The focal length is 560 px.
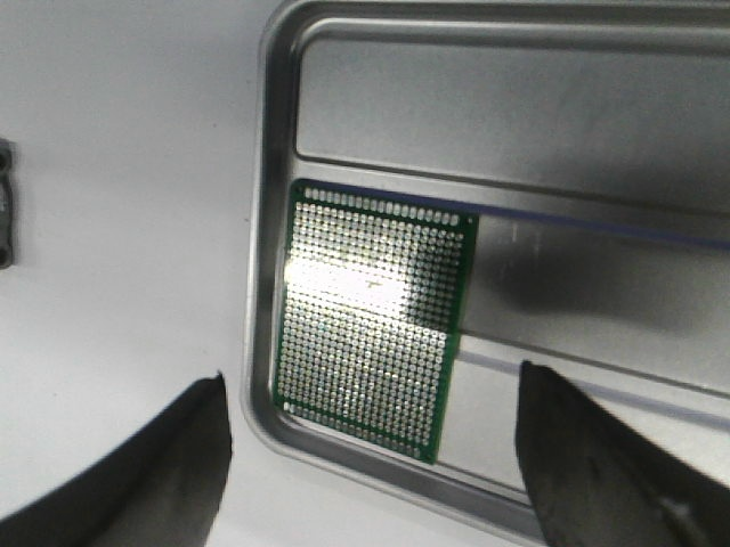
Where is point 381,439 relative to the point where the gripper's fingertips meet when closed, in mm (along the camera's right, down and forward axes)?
(4, 26, 67)

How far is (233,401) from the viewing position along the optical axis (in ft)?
0.69

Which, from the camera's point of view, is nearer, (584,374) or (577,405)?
(577,405)

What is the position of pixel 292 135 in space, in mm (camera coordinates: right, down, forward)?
(-22, -40, 178)

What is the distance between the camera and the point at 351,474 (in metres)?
0.18

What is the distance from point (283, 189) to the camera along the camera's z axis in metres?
0.18

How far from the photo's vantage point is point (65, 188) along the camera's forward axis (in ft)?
0.75

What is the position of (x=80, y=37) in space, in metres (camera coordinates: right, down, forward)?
(-0.105, -0.084, 0.213)

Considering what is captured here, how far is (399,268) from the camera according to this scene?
17.0 centimetres

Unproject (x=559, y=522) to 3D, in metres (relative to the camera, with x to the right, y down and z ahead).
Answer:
(0.034, 0.044, 0.096)

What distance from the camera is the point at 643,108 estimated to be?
13.8 centimetres

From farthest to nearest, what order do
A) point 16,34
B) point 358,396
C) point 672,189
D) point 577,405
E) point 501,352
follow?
point 16,34
point 358,396
point 501,352
point 672,189
point 577,405

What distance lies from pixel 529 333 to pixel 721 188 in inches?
2.30

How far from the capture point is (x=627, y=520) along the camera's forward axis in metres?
0.07

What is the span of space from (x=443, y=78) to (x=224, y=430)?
108 mm

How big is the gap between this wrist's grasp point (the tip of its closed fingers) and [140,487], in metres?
0.05

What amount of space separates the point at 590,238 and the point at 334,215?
0.07m

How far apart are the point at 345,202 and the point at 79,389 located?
15.6 cm

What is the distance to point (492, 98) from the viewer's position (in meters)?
0.15

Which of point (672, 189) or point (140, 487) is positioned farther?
point (672, 189)

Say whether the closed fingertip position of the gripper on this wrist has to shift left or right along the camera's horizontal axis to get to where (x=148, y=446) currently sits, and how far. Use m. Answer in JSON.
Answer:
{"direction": "left", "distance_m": 0.035}

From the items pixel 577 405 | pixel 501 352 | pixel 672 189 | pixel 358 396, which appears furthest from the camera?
pixel 358 396

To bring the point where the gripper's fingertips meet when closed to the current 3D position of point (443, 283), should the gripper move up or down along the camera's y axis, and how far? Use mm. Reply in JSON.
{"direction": "up", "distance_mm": 25}

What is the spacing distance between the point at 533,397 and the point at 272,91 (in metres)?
0.12

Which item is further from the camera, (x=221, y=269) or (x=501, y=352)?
(x=221, y=269)

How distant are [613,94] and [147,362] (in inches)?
7.47

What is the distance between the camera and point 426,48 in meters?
0.16
